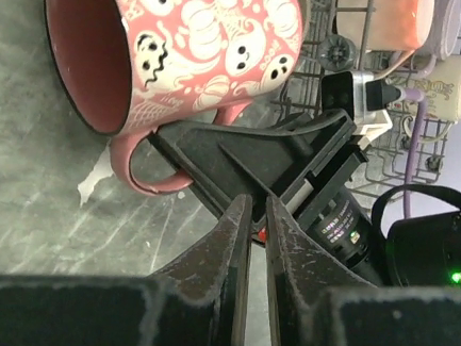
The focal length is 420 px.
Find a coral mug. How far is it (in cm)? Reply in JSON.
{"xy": [165, 35], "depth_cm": 17.9}
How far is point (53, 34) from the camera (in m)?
0.218
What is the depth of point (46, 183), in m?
0.244
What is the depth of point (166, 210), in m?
0.330
